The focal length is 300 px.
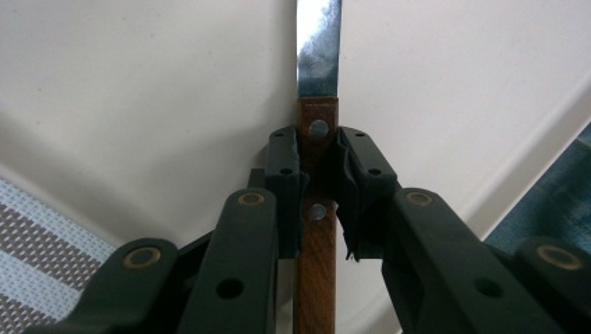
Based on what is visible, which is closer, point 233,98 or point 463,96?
point 233,98

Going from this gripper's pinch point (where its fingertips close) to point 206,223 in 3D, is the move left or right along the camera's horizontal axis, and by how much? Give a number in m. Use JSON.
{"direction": "left", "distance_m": 0.040}

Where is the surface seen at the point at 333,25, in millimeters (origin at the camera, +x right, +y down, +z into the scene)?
(11, -43, 90)

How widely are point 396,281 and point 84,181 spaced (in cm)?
8.8

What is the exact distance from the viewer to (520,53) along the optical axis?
0.462 ft

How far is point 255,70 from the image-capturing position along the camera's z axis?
97 mm

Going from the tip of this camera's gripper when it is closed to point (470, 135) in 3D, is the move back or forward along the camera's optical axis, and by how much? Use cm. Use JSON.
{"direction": "forward", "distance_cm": 3.0}

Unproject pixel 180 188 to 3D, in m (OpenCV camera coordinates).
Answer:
(-0.037, 0.007, 0.097)

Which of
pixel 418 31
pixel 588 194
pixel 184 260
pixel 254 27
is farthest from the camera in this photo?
pixel 588 194

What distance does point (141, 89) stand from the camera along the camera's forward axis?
0.09m

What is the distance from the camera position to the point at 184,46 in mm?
87

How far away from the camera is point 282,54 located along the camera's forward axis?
3.84 inches

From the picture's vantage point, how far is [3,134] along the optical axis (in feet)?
0.24

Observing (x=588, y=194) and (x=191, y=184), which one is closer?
(x=191, y=184)

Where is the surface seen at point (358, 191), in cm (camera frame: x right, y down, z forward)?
(1.6, 0.6, 7.8)

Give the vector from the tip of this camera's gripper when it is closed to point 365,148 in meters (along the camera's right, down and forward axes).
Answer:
(0.011, -0.007, -0.023)

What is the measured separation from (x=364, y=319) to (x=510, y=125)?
123 millimetres

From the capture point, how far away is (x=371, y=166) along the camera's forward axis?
0.259ft

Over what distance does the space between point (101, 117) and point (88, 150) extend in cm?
1.0

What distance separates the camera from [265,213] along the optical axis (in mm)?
67

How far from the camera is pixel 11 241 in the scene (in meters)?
0.09

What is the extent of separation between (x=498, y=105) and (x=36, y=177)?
180mm

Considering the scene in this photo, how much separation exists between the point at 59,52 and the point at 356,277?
5.35 inches

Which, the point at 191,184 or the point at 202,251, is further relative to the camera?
the point at 191,184

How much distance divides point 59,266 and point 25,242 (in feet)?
0.04

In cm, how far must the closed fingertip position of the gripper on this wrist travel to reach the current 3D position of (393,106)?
4.0

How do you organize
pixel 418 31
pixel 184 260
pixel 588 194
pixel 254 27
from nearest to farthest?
1. pixel 184 260
2. pixel 254 27
3. pixel 418 31
4. pixel 588 194
